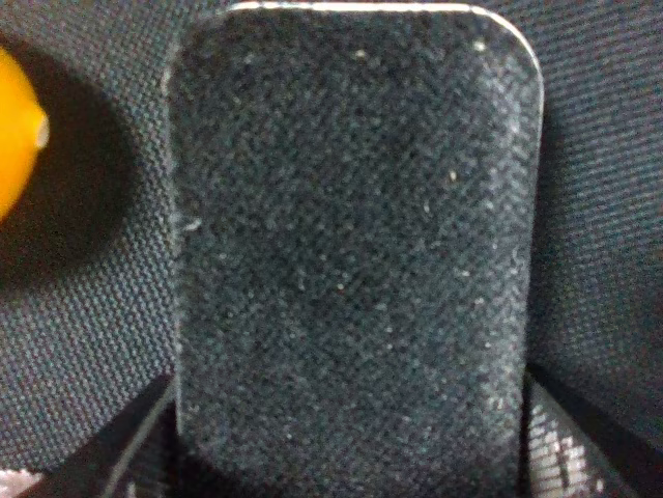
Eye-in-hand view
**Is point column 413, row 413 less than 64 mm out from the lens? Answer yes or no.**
No

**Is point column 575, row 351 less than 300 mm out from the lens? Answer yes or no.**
Yes

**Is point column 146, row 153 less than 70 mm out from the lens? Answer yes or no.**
No

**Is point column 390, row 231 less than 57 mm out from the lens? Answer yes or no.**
No

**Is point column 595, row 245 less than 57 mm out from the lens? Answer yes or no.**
No

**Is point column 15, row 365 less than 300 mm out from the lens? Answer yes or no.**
Yes

